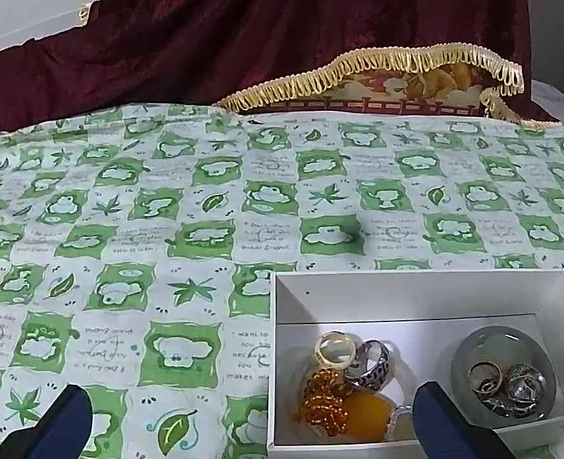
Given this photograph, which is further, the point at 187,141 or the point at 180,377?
the point at 187,141

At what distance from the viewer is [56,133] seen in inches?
15.23

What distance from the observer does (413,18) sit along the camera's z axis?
1.177ft

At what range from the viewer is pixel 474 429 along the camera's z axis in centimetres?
7.9

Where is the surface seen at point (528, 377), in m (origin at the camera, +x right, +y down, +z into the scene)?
(0.137, 0.076, 0.179)

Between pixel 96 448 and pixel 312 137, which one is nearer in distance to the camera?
pixel 96 448

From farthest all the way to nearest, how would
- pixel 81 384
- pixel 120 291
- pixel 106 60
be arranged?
1. pixel 106 60
2. pixel 120 291
3. pixel 81 384

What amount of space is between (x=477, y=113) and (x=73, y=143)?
1.579ft

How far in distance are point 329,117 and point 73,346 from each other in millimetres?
336

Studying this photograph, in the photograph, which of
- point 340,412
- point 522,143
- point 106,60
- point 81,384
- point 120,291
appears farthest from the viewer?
point 522,143

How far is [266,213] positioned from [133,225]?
4.05 inches

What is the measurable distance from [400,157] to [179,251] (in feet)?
0.727

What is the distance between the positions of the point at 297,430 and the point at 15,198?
0.345m

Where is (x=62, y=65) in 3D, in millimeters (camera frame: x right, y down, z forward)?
(-220, -176, 344)

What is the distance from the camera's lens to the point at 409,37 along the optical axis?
14.65 inches

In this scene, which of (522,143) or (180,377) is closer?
(180,377)

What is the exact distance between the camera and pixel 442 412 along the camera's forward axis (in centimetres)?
8.8

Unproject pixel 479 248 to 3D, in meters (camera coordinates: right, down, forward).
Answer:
(0.147, 0.010, 0.274)

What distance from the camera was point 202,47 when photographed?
371 millimetres

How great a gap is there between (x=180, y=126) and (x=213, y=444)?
0.323 metres

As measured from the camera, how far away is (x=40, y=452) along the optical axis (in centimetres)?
6.6

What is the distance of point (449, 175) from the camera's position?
0.346 m

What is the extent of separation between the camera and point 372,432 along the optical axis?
17.2 centimetres
